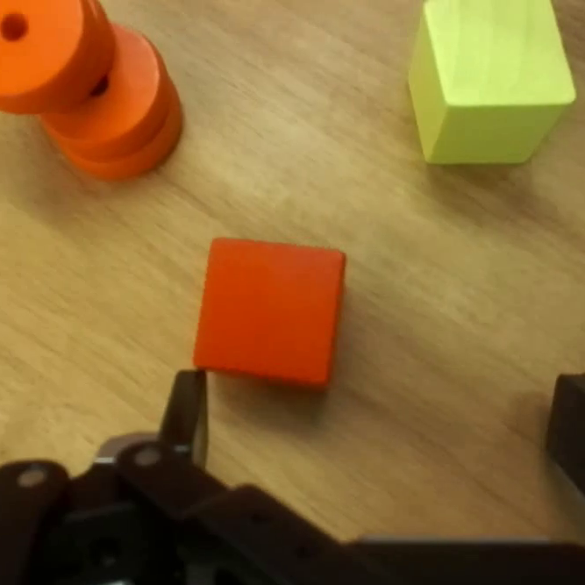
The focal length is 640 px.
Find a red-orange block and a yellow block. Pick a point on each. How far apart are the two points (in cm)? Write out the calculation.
Red-orange block: pixel (275, 281), depth ≈ 14.9 cm
Yellow block: pixel (489, 68), depth ≈ 14.7 cm
Gap in the image plane ≈ 6.9 cm
Depth gap = 14.9 − 14.7 = 0.2 cm
Straight-line distance = √(gap in the image plane² + depth gap²) = √(6.9² + 0.2²) = 6.9 cm
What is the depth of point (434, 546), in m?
0.095
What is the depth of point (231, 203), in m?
0.186
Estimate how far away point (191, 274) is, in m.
0.184
